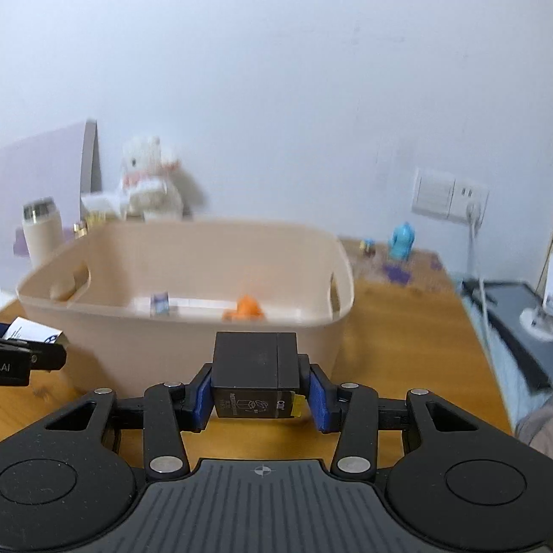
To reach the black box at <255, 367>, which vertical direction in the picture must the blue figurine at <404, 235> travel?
down
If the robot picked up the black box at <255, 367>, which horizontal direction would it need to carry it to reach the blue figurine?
right
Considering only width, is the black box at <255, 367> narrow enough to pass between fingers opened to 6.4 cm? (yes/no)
yes
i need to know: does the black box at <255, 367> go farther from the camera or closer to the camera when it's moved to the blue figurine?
farther
